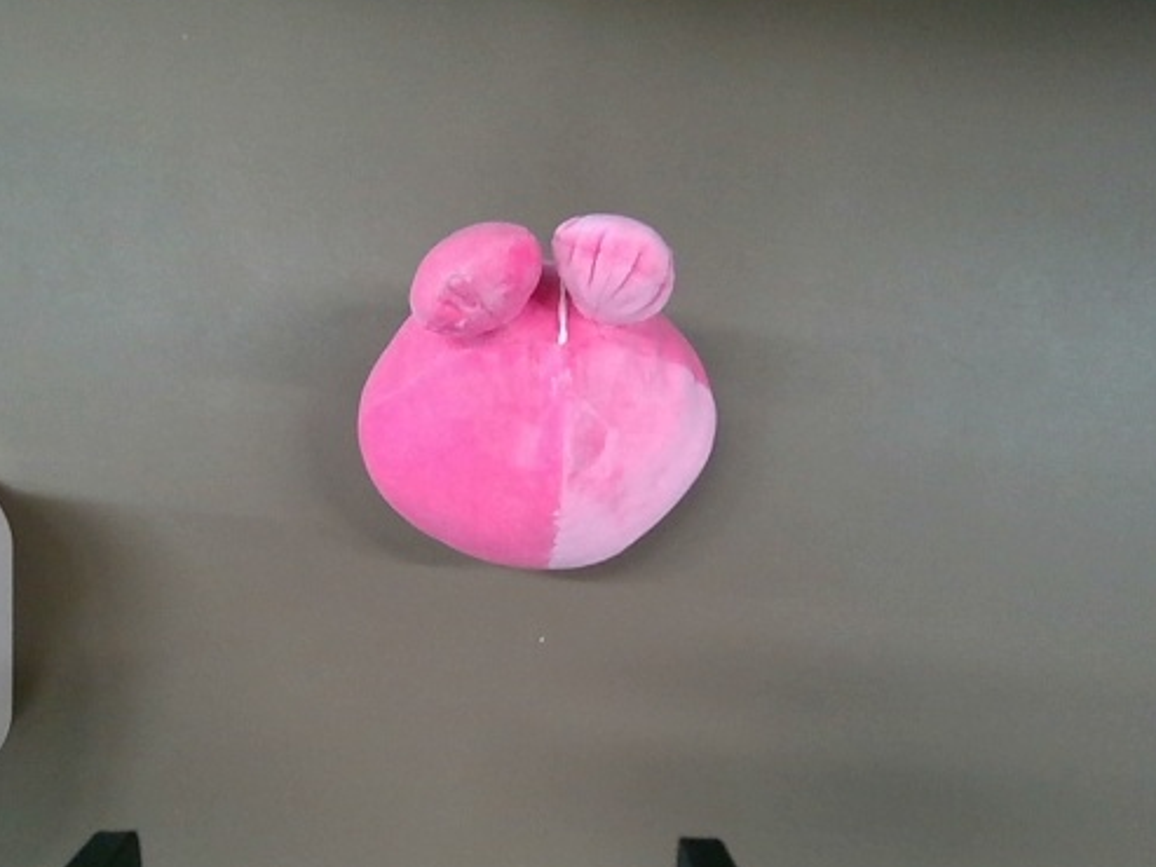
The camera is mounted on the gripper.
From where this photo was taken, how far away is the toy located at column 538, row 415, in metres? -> Approximately 0.419 metres
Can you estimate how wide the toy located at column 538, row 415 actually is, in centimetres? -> Approximately 17.8 centimetres
